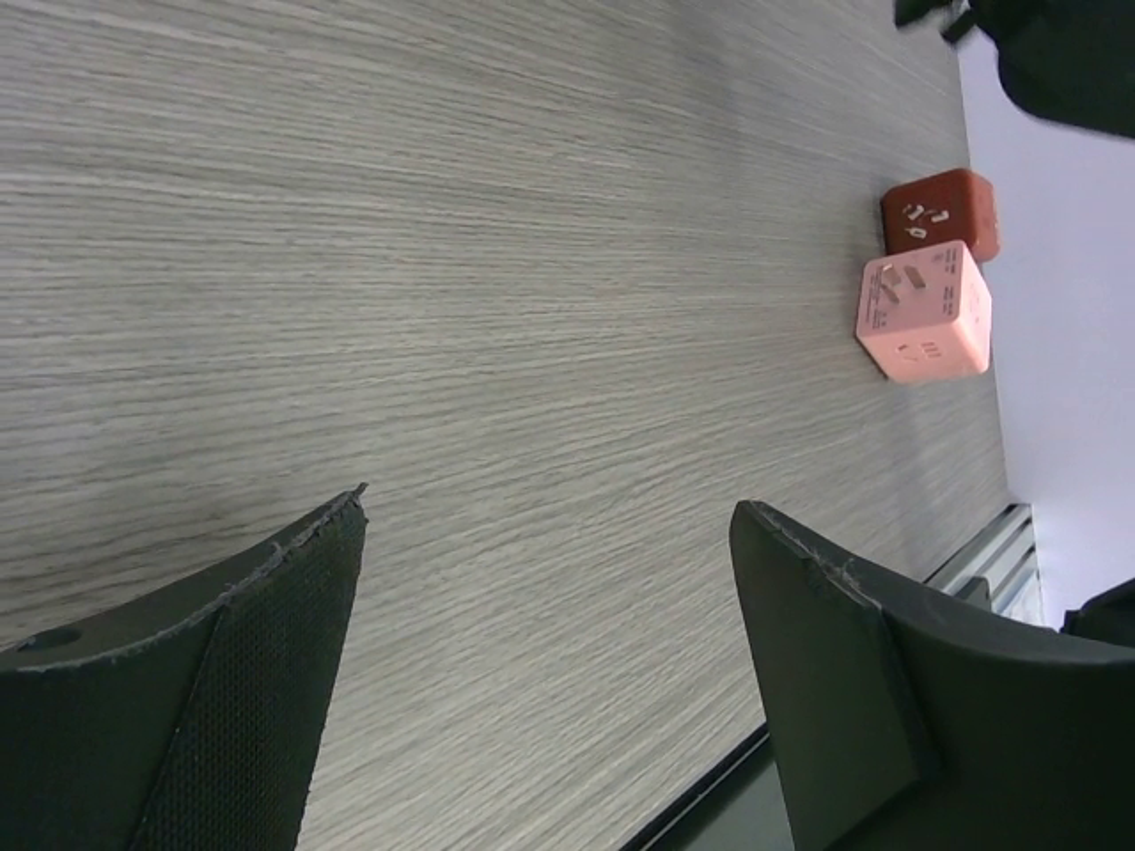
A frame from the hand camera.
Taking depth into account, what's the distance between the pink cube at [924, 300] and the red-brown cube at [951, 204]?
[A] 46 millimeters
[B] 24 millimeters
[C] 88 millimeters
[C]
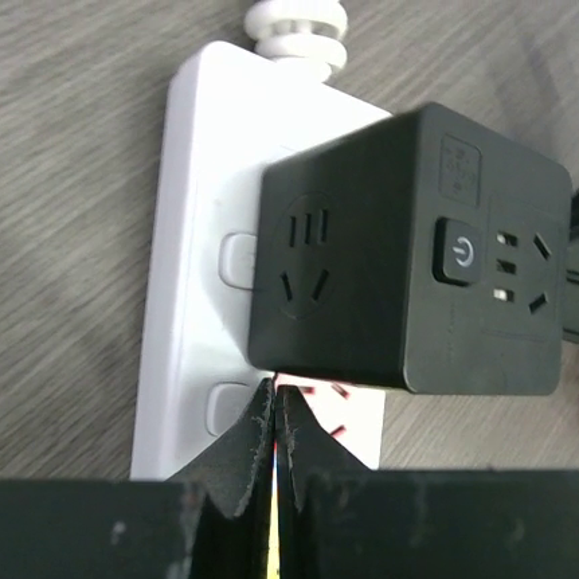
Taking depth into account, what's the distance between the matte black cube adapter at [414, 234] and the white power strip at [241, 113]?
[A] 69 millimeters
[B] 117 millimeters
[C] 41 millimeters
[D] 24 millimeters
[A]
